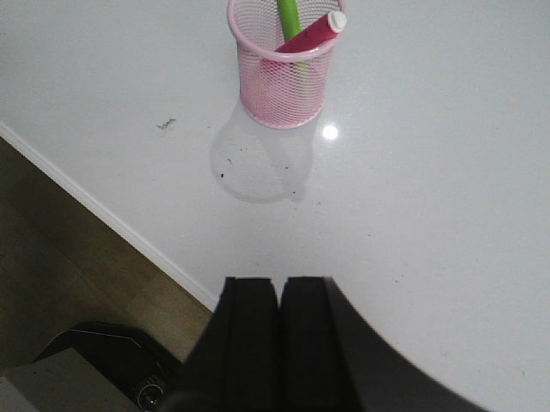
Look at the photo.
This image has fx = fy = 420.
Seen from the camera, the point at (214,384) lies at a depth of 0.076 meters.
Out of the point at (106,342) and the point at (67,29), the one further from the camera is the point at (106,342).
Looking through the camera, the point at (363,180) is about 0.371 meters away.
